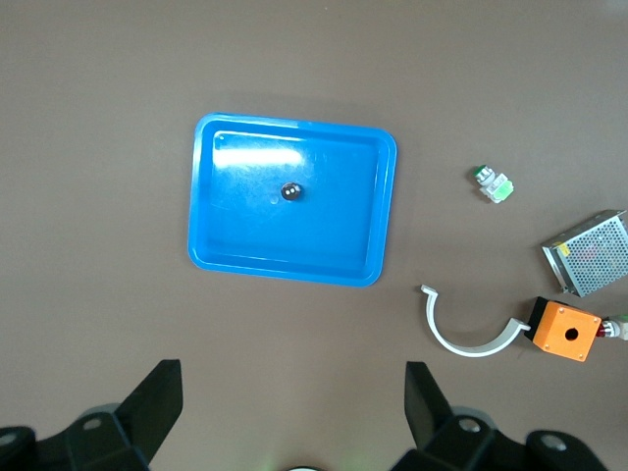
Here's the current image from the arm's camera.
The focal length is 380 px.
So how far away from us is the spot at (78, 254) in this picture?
about 690 mm
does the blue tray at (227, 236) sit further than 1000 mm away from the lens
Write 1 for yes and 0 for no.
0
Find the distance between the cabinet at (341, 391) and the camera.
I can't find the cabinet in this picture.
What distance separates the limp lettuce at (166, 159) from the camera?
I can't tell, because I don't see any limp lettuce.
